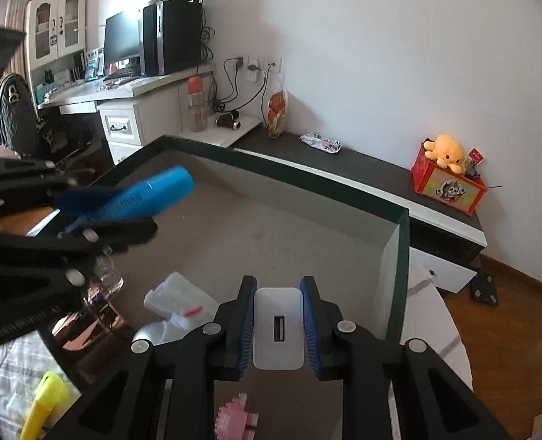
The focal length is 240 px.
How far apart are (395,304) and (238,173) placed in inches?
7.33

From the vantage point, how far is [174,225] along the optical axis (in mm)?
222

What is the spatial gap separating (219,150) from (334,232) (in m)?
0.142

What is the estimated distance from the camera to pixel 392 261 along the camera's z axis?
0.566 feet

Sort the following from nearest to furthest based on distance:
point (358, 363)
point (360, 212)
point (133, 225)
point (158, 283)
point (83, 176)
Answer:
point (358, 363) < point (133, 225) < point (158, 283) < point (360, 212) < point (83, 176)

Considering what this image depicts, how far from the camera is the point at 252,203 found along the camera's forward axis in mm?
250

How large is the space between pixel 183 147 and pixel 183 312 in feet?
0.635

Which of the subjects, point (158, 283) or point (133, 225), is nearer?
point (133, 225)

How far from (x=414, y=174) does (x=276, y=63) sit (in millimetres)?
816

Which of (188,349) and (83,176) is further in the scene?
(83,176)

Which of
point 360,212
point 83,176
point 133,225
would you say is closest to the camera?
point 133,225

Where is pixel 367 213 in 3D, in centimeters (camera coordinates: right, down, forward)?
(8.7, -0.6, 20.3)

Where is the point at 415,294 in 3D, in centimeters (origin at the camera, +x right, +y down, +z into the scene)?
(13.2, 6.8, 18.2)

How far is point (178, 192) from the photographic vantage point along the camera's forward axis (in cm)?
13.9

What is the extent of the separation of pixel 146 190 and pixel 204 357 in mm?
104

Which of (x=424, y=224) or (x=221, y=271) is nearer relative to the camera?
(x=221, y=271)

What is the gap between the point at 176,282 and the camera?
125mm

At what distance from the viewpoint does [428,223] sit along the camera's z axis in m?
0.742

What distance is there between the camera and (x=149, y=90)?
769 mm

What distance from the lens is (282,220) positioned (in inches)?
9.37

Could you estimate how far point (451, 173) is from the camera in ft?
2.409

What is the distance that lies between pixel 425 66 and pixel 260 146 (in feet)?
2.722

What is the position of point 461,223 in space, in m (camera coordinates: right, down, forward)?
(0.781, 0.008, 0.748)
